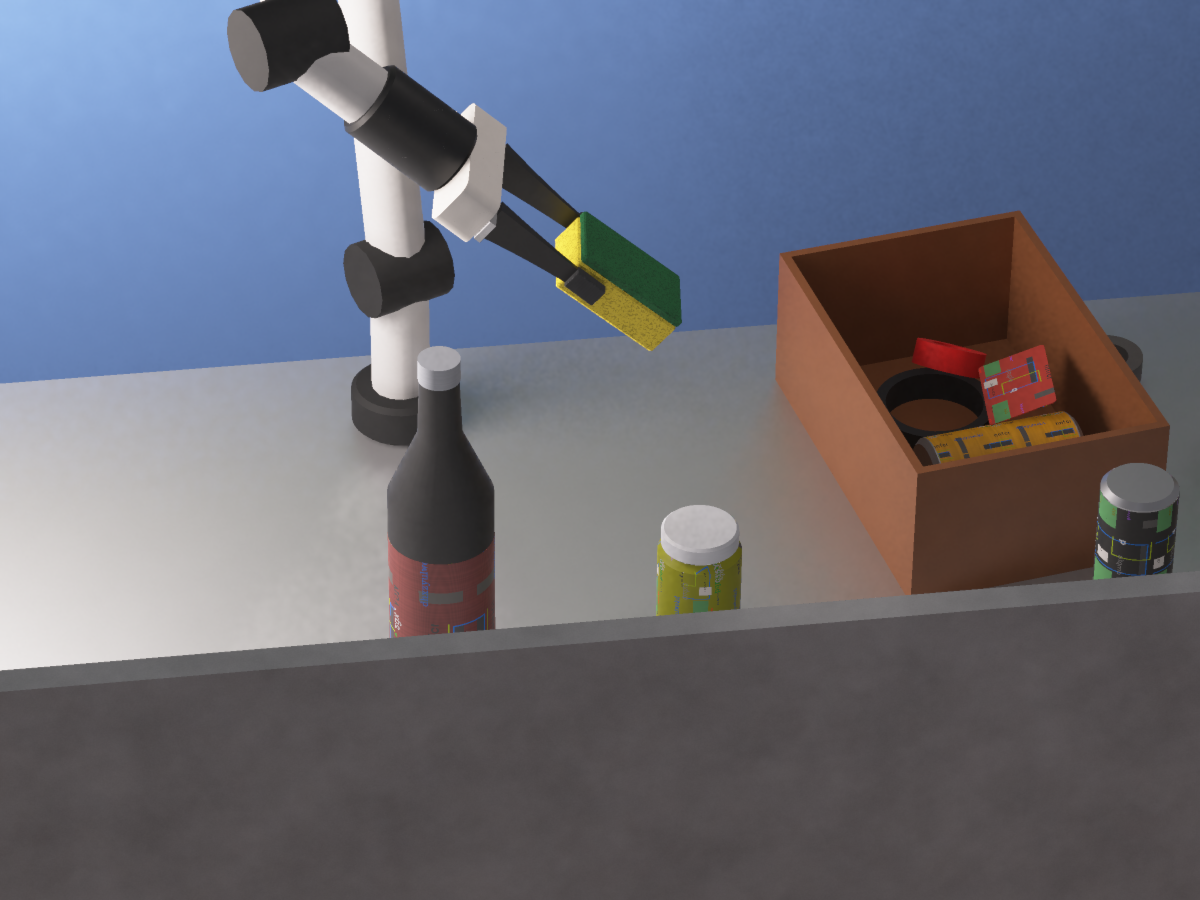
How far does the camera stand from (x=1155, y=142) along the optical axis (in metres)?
4.576

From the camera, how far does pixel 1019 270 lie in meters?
4.141

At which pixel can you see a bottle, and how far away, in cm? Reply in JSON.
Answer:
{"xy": [440, 516], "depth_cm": 369.3}

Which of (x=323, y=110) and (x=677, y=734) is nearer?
(x=677, y=734)

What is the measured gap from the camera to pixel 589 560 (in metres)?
3.966

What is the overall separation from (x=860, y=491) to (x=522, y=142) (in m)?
0.626

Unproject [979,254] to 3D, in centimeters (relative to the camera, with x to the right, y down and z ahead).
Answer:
(29.8, -15.3, 414.0)

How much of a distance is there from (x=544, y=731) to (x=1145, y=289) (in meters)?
1.634

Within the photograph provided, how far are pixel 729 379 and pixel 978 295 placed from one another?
0.208m

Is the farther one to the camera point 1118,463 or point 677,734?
point 1118,463

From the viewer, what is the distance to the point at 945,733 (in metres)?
3.195

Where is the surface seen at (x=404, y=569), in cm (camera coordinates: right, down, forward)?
(-13.8, 8.4, 373.0)

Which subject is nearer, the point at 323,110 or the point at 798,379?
the point at 798,379

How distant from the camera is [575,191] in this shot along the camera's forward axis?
4.519 metres

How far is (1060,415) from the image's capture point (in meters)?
4.004

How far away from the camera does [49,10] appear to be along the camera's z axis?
170.81 inches

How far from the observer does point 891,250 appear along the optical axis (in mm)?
4109

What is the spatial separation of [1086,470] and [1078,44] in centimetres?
70.0
